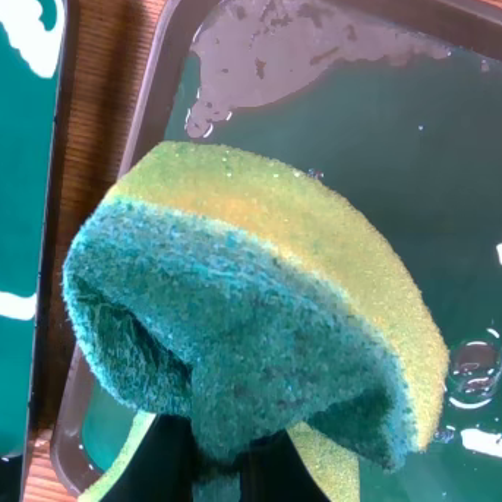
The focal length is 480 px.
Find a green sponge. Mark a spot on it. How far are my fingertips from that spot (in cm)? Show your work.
Where the fingertips would meet: at (216, 408), depth ~ 9.5 cm
Green sponge: at (253, 325), depth ~ 7.0 cm
Forward = object depth - fingertip depth = 7.0 - 9.5 = -2.5 cm
Right of the fingertips ~ 0.6 cm
Down from the fingertips ~ -2.1 cm
Distance = sqrt(forward**2 + right**2 + down**2) = sqrt((-2.5)**2 + 0.6**2 + (-2.1)**2) = 3.3 cm
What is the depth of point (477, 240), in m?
0.220
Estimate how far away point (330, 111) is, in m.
0.200
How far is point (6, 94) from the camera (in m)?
0.198
